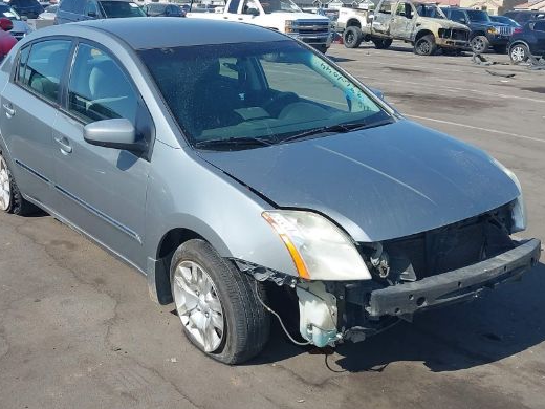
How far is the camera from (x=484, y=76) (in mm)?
21462

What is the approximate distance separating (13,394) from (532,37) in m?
24.2

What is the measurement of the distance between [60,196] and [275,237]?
2353 millimetres

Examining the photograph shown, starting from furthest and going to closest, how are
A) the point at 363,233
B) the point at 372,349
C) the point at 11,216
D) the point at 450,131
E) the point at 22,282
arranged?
the point at 450,131 > the point at 11,216 > the point at 22,282 > the point at 372,349 > the point at 363,233

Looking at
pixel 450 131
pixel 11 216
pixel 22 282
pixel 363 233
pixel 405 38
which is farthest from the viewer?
pixel 405 38

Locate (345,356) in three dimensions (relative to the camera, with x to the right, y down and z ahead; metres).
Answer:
(0.42, 0.88, 4.33)

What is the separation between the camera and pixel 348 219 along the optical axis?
369cm

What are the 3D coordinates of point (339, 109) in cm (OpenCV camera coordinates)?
(45, -65, 510)

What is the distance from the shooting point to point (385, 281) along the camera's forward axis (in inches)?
147

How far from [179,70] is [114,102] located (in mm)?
475

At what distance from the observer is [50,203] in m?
5.63

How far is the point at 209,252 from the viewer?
13.2ft

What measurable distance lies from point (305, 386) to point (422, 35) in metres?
27.2

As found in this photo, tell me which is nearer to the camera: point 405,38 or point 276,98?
point 276,98

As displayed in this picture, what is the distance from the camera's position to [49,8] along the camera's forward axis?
93.6ft

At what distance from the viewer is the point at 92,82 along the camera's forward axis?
16.5ft

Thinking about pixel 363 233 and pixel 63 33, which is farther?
pixel 63 33

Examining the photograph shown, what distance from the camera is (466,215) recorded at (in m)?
3.93

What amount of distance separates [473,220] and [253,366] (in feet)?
4.79

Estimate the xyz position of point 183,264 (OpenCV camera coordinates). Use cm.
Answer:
(-50, 34, 420)

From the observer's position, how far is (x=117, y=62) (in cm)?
479

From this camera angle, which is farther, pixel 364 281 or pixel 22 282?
pixel 22 282

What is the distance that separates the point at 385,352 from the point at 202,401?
3.85 ft
